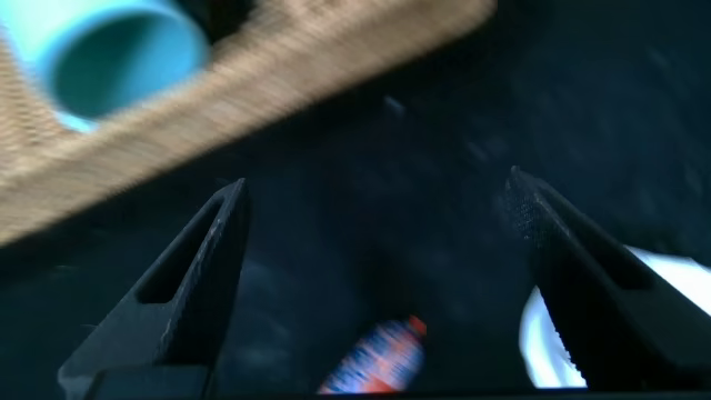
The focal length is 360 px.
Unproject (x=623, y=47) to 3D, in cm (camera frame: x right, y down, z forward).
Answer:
(16.2, -8.9, 20.9)

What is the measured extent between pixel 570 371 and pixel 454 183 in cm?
11.9

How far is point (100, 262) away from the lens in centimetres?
22.9

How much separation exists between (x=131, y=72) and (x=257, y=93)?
0.068m

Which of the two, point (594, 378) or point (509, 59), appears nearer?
point (594, 378)

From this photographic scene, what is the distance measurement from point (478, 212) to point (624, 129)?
0.318 feet

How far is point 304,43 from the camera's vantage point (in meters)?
0.163

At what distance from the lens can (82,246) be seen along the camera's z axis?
9.08 inches

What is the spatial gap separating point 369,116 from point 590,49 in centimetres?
13.6

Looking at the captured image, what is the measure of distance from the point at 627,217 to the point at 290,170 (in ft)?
0.650

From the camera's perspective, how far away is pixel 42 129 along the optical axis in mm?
229

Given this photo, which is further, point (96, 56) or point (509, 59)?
point (509, 59)

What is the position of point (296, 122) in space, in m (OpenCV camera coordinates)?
(-0.033, -0.047, 0.225)

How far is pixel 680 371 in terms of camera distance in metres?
0.060

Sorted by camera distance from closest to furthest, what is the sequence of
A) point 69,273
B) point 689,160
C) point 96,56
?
point 96,56
point 689,160
point 69,273

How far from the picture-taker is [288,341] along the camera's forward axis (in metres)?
0.216

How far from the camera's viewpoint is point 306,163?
22.3cm

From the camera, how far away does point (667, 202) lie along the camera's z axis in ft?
0.661

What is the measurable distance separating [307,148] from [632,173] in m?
0.191

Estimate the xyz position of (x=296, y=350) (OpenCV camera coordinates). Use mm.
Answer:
(-32, 91, 215)

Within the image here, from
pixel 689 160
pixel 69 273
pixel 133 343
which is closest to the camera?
pixel 133 343

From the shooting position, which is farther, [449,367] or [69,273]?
[69,273]

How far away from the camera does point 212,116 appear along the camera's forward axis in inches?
7.41
